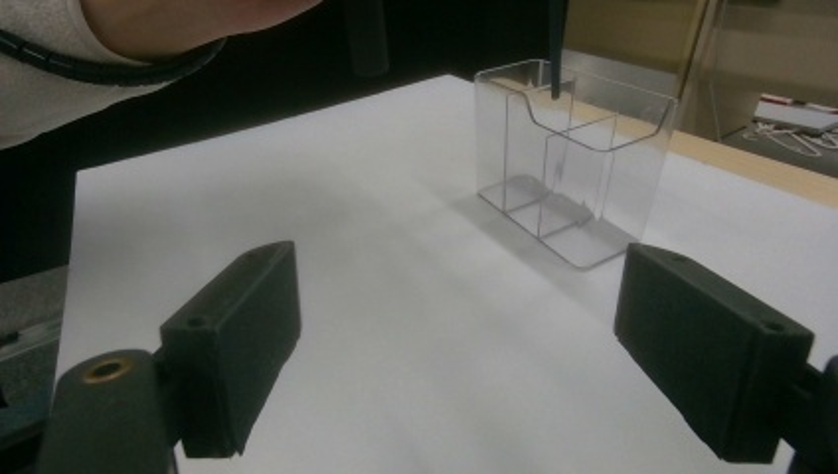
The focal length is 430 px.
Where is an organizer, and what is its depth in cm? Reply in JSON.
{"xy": [572, 149], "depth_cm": 24.5}
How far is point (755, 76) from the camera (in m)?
1.356
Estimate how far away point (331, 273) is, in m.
0.298
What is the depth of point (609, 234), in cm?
27.1
